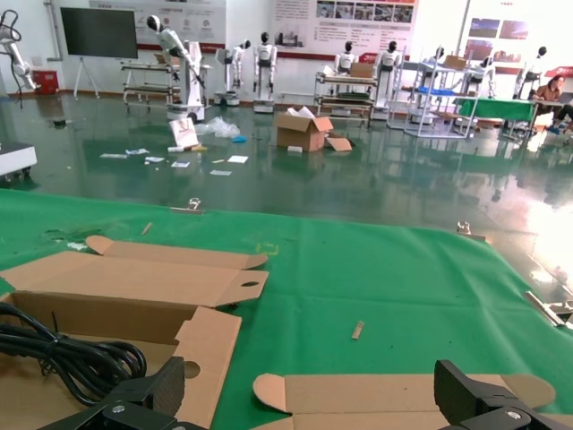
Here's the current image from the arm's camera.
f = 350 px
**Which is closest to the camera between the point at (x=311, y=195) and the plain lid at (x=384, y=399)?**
the plain lid at (x=384, y=399)

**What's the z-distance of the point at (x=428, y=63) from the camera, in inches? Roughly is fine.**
188 in

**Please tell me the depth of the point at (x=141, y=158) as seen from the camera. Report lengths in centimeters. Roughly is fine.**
357 cm

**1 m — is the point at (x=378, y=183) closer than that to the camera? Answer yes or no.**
no

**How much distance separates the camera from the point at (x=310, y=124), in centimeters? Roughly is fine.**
398 cm

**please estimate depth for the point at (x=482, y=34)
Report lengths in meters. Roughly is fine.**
4.88 m

